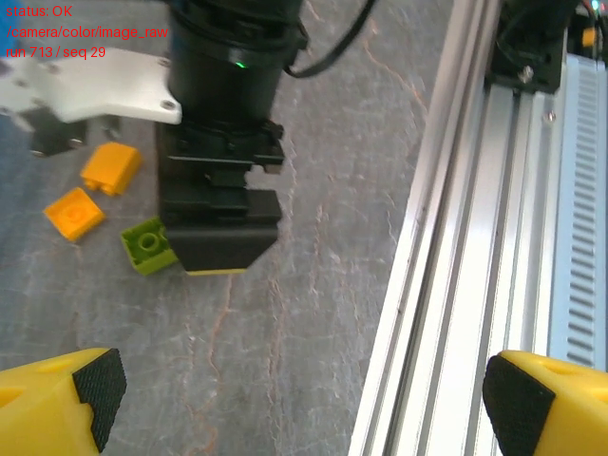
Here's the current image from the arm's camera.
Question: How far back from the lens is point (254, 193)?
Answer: 8.0 inches.

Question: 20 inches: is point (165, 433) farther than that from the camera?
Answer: No.

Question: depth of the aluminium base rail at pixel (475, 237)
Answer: 12.0 inches.

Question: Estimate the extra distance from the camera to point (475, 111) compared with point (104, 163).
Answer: 2.3 inches.

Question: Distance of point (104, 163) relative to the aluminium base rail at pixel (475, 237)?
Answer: 12.1 inches.

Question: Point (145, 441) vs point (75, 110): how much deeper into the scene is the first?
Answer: 2.6 inches.

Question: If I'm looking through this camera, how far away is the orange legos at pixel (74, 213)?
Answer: 11.3 inches.

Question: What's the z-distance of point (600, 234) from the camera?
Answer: 12.1 inches.

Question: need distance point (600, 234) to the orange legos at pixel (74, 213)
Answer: 16.7 inches.

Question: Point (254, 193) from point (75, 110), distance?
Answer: 3.6 inches.

